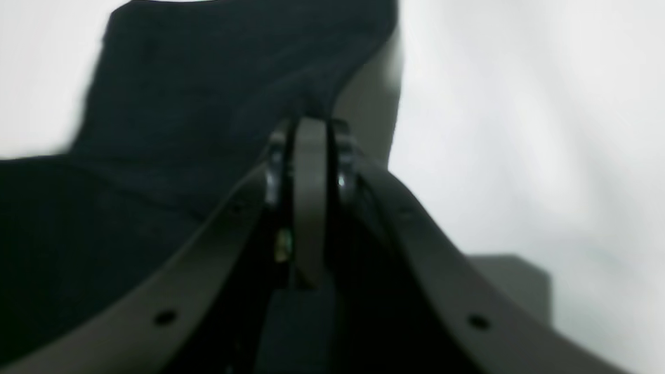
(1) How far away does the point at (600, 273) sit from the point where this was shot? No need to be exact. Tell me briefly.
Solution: Around 176 mm.
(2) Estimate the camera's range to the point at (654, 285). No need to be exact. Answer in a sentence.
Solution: It's roughly 172 mm from the lens.
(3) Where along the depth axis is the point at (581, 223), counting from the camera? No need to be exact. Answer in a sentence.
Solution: I'd estimate 180 mm.
